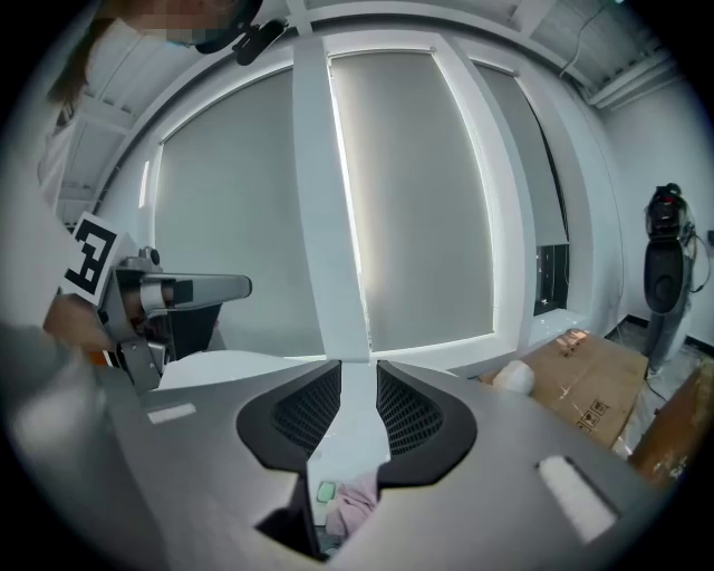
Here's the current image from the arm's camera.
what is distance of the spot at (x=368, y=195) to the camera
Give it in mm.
793 mm
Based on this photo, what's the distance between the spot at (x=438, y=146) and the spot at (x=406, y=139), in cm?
18.2 cm
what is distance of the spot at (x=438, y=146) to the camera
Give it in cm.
71.9 cm
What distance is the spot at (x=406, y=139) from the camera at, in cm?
72.9 cm
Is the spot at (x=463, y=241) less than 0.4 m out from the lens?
no
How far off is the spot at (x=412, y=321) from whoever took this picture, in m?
0.876 m
